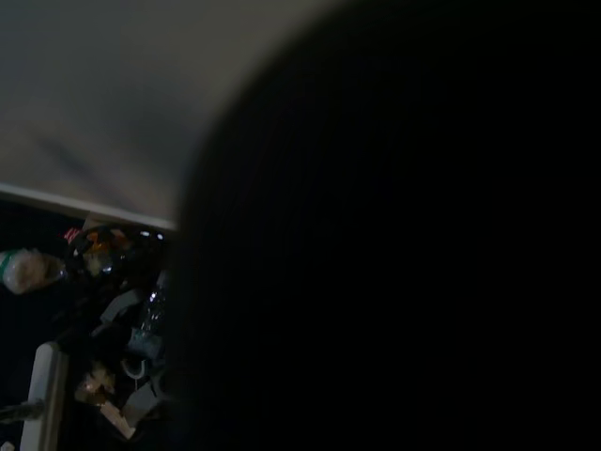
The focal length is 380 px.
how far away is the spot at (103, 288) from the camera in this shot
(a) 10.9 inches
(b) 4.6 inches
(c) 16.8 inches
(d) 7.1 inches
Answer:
c
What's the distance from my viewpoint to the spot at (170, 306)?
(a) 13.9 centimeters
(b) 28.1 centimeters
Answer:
a
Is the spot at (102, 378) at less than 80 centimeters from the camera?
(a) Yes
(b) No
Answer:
a
